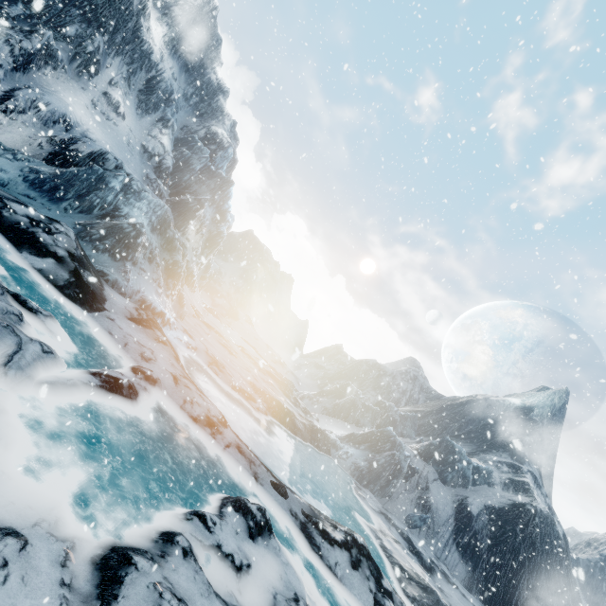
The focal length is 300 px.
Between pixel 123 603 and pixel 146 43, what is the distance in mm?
38865

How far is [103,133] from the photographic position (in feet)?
77.5

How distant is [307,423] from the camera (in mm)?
26562

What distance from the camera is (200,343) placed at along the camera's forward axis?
2017 centimetres

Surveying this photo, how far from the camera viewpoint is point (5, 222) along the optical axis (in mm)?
10430

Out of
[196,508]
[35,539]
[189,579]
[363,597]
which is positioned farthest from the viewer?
[363,597]

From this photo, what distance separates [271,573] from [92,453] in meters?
4.78

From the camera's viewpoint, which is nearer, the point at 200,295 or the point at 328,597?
the point at 328,597

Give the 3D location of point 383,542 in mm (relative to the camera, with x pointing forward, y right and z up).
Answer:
(16750, 4423, -13217)

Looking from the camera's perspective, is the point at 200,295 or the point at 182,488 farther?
the point at 200,295

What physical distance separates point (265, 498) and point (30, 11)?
32.1m

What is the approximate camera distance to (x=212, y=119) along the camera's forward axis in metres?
40.5

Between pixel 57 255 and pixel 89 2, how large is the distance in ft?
79.9

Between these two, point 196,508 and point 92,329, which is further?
point 92,329

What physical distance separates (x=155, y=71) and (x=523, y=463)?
214ft

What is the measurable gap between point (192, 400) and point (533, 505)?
3786cm

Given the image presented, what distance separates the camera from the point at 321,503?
49.7 ft

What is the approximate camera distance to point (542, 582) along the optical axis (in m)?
25.9

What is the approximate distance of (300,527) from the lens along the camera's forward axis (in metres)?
9.94

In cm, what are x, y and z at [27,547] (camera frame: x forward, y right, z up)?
(350, -318, -283)

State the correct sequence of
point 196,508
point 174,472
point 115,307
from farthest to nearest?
point 115,307 > point 174,472 > point 196,508

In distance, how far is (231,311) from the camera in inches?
2702

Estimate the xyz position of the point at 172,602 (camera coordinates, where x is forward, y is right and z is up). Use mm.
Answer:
(3988, -1714, -3945)
